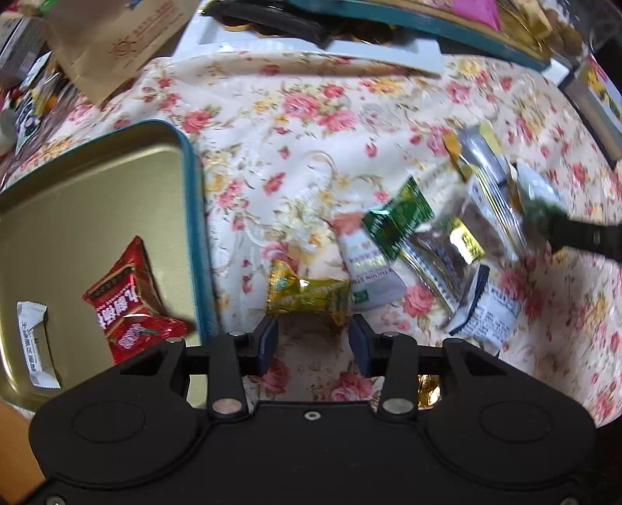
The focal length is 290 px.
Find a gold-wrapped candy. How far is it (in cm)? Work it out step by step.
Location: (290, 293)
Opposite edges: (268, 285), (348, 299)
Size in the image = √((348 - 268)² + (299 - 285)²) = 81 px
Physical size ≈ 4.9 cm
Depth = focal length × physical size / size in the image = 290 × 4.9 / 81 = 17.5 cm
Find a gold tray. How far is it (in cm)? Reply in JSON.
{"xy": [70, 218], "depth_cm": 18.3}
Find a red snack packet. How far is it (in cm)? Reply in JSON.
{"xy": [126, 302], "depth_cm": 14.9}
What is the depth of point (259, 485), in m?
0.039
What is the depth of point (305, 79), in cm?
20.2
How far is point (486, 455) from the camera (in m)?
0.039
